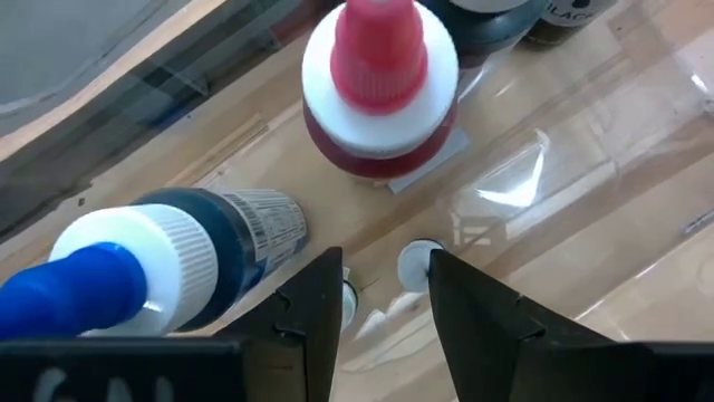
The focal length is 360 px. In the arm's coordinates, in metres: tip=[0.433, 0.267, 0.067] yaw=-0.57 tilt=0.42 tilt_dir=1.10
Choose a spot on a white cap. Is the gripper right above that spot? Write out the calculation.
White cap: at (415, 256)
Where the gripper would land: (388, 256)
Gap right in the picture ≈ 0.011 m
Gap up in the picture ≈ 0.000 m
Picture right, in the arm's axes = (cos(yaw), sin(yaw)) = (cos(-0.57), sin(-0.57)) = (0.842, -0.540)
Picture up, in the arm's axes = (-sin(yaw), cos(yaw)) = (0.540, 0.842)
Move = gap right * picture right + gap up * picture up = 0.011 * (0.842, -0.540) + 0.000 * (0.540, 0.842) = (0.009, -0.006) m
Goal = tip + move = (0.433, 0.267) + (0.009, -0.006) = (0.442, 0.261) m
Length of the move = sqrt(0.009^2 + (-0.006)^2) = 0.011 m
Lined up (within 0.02 m)? 0.011 < 0.02, so yes
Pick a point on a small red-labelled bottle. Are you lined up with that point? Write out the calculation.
Small red-labelled bottle: at (380, 61)
Where the gripper would land: (388, 256)
Gap right in the picture ≈ -0.004 m
Gap up in the picture ≈ 0.034 m
Picture right, in the arm's axes = (cos(yaw), sin(yaw)) = (cos(-0.57), sin(-0.57)) = (0.842, -0.540)
Picture up, in the arm's axes = (-sin(yaw), cos(yaw)) = (0.540, 0.842)
Move = gap right * picture right + gap up * picture up = -0.004 * (0.842, -0.540) + 0.034 * (0.540, 0.842) = (0.015, 0.031) m
Goal = tip + move = (0.433, 0.267) + (0.015, 0.031) = (0.448, 0.298) m
Length of the move = sqrt(0.015^2 + 0.031^2) = 0.034 m
Lined up (within 0.02 m)? 0.034 >= 0.02, so no
